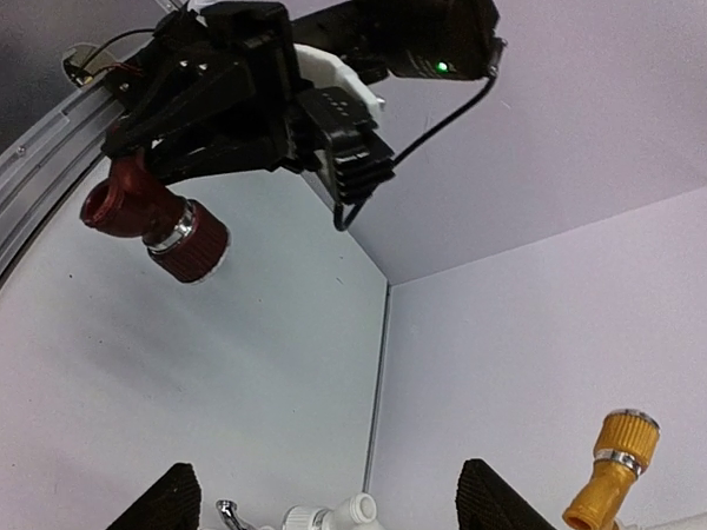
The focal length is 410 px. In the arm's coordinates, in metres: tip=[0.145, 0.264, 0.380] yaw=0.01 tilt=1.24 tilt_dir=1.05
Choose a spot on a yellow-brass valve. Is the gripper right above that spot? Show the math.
Yellow-brass valve: pixel (627, 441)
Where the gripper would land: (4, 439)
Gap right in the image ~ 0.155 m
Gap up in the image ~ 0.000 m
Image right, in the arm's axes = (cos(yaw), sin(yaw)) = (cos(0.01), sin(0.01)) = (1.000, 0.010)
Image up, in the arm's axes = (-sin(yaw), cos(yaw)) = (-0.010, 1.000)
Move = gap right * image right + gap up * image up = 0.155 * (1.000, 0.010) + 0.000 * (-0.010, 1.000) = (0.155, 0.002) m
Goal = tip + move = (0.145, 0.264) + (0.155, 0.002) = (0.300, 0.266) m
Distance to move = sqrt(0.155**2 + 0.002**2) = 0.155 m
Lined up (within 0.02 m)? 0.155 >= 0.02, so no
